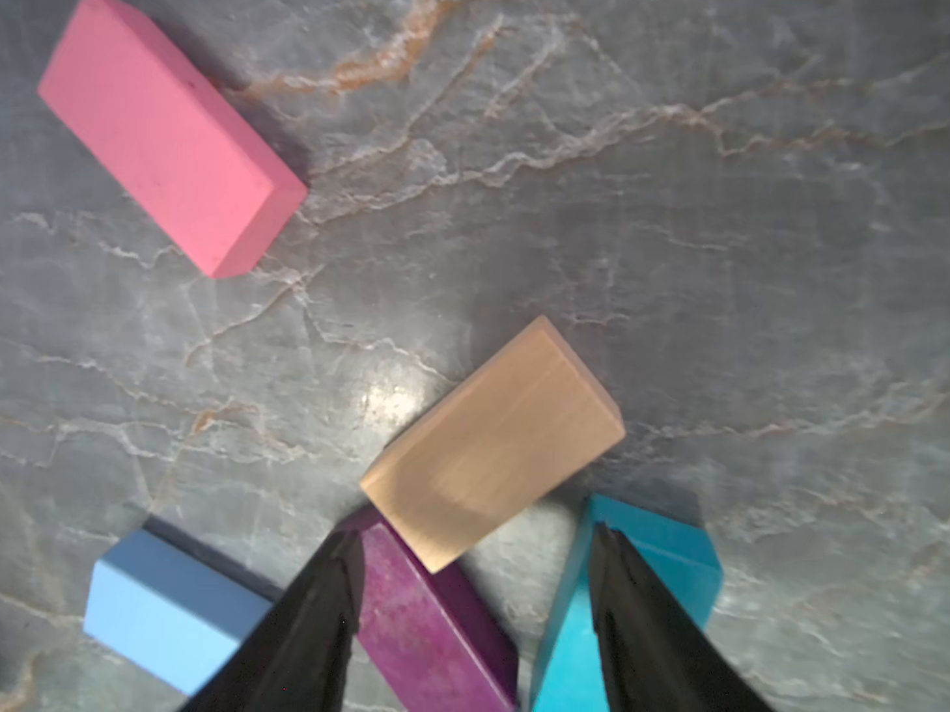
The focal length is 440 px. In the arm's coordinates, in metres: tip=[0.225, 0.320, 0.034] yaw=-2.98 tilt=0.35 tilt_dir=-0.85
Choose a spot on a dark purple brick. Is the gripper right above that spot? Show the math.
Dark purple brick: at (432, 621)
Going straight down, the gripper lands at: (481, 530)
Error right in the picture ≈ -0.012 m
Error up in the picture ≈ -0.026 m
Picture right, in the arm's axes = (cos(yaw), sin(yaw)) = (cos(-2.98), sin(-2.98)) = (-0.987, -0.161)
Picture up, in the arm's axes = (-sin(yaw), cos(yaw)) = (0.161, -0.987)
Move = error right × picture right + error up × picture up = -0.012 × (-0.987, -0.161) + (-0.026) × (0.161, -0.987) = (0.008, 0.028) m
New position = tip + move = (0.225, 0.320) + (0.008, 0.028) = (0.233, 0.348) m
Distance to move = √(0.008² + 0.028²) = 0.029 m
Lined up (within 0.02 m)? 0.029 ≥ 0.02, so no
